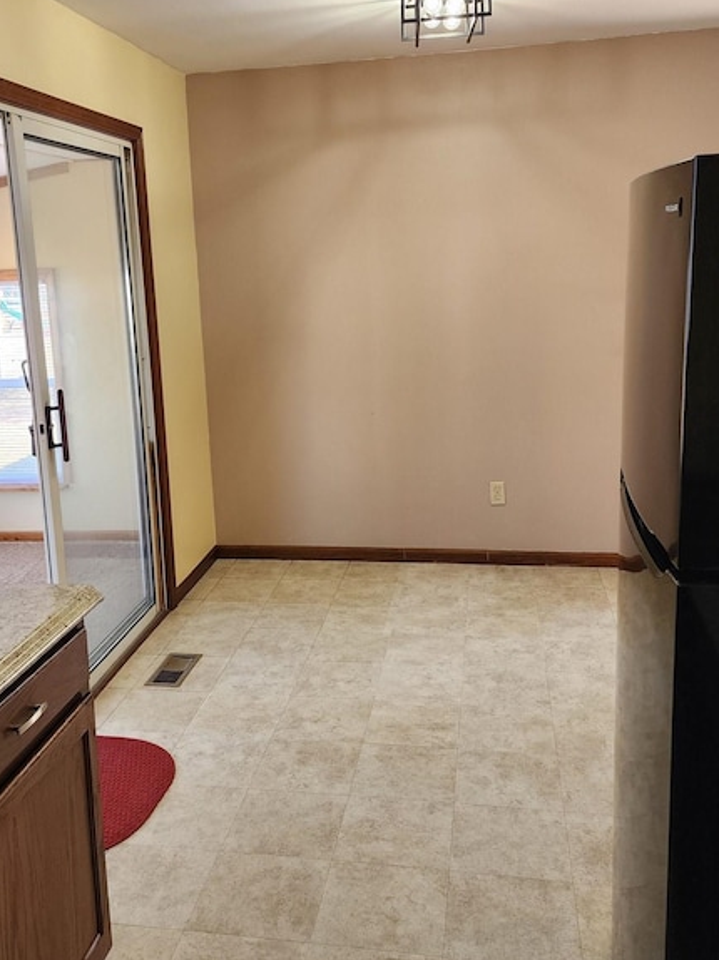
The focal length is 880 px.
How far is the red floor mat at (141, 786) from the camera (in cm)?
275.6
